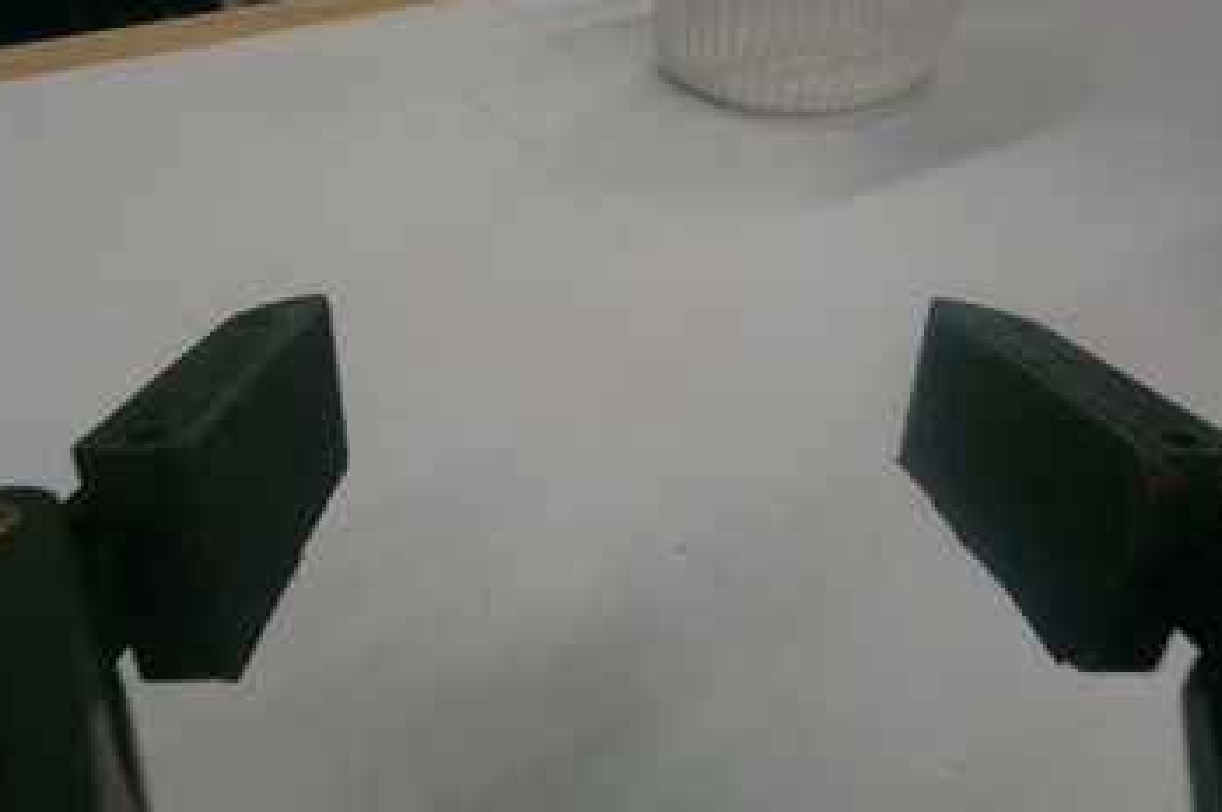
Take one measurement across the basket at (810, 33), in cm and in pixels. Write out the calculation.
Real span ~ 11.7 cm
Opposite edges: (656, 43), (947, 43)
Span in pixels = 947 - 656 = 291 px
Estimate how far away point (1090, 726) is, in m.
0.134
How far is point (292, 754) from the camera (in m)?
0.126
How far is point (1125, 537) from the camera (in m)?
0.071
